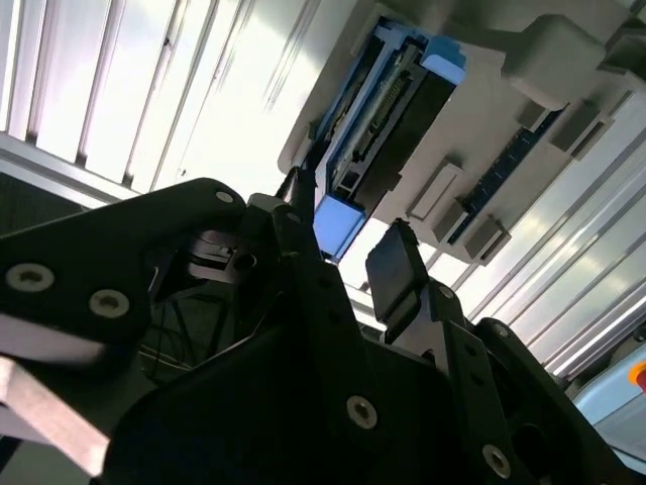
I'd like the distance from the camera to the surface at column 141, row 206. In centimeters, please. around 8.9 cm
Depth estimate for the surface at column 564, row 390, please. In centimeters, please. around 46.8 cm
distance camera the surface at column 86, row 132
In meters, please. around 0.324 m
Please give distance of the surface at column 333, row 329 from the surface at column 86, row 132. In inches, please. around 13.0 in
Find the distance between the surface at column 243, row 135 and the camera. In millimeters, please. around 324 mm
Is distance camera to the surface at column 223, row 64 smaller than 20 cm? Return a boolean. false
